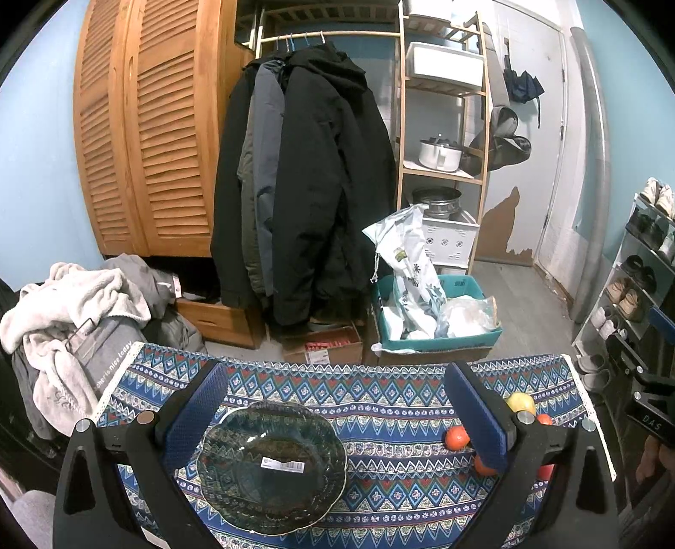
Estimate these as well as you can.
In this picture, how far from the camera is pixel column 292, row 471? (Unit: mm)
333
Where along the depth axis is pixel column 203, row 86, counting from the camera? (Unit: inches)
19.4
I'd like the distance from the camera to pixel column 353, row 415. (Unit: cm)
40.7
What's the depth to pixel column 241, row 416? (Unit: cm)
39.2
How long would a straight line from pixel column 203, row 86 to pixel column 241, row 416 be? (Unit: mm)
777
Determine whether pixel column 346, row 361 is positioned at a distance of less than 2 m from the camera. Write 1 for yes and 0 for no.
1
